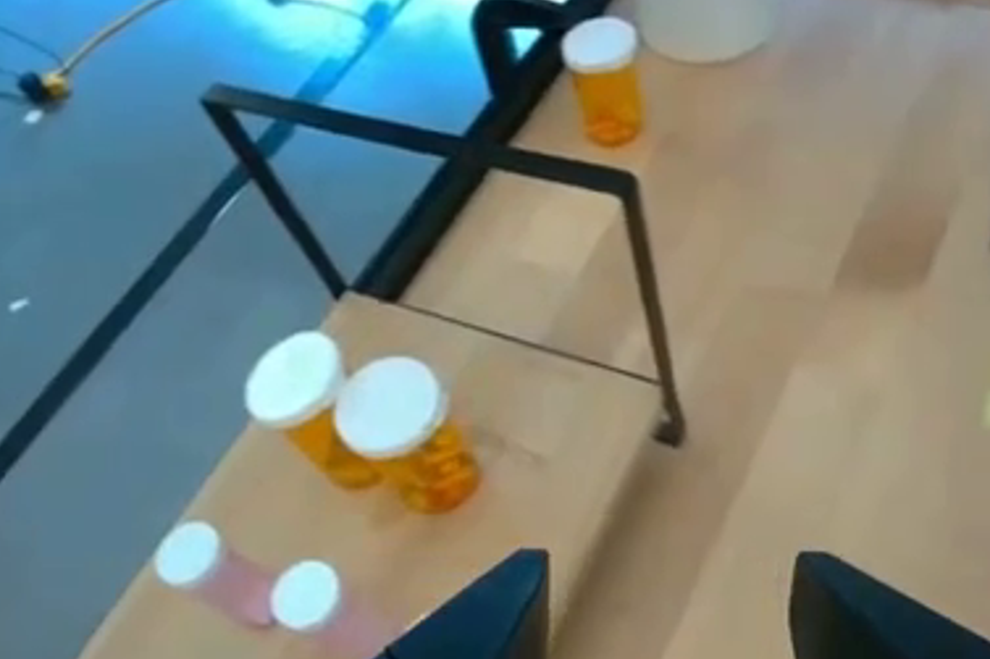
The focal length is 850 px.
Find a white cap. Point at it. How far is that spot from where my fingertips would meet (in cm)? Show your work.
Where the fingertips would meet: at (674, 598), depth ~ 11.0 cm
White cap: at (392, 403), depth ~ 34.7 cm
Forward = object depth - fingertip depth = 34.7 - 11.0 = 23.7 cm
Right of the fingertips ~ -9.3 cm
Down from the fingertips ~ -3.8 cm
Straight-line distance = sqrt(forward**2 + right**2 + down**2) = sqrt(23.7**2 + (-9.3)**2 + (-3.8)**2) = 25.7 cm
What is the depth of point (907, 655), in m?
0.075
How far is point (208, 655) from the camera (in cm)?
37.8
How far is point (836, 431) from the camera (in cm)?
43.3
